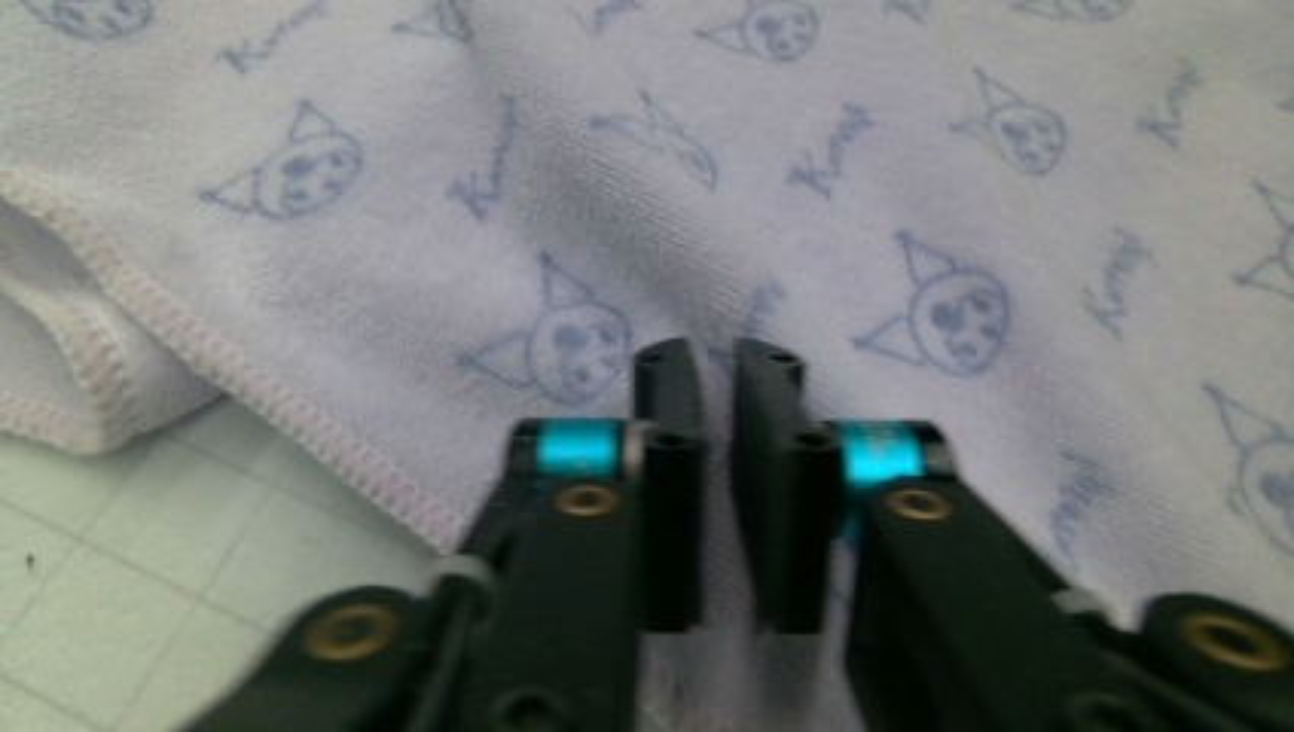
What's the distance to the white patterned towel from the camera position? Approximately 0.136 m
